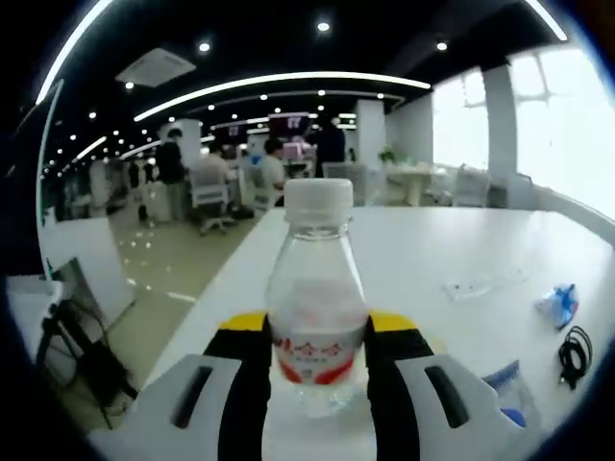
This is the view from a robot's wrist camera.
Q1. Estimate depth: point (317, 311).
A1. 0.080m

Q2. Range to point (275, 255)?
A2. 0.457m

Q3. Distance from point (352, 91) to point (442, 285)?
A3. 5.202m

